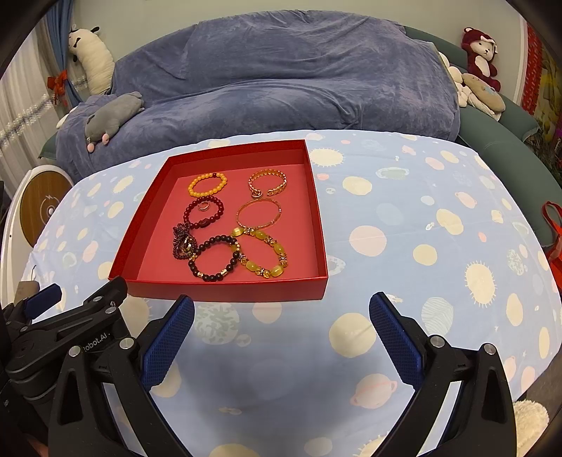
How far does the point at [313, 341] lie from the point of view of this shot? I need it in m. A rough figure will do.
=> 0.19
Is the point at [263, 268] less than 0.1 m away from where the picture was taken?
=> No
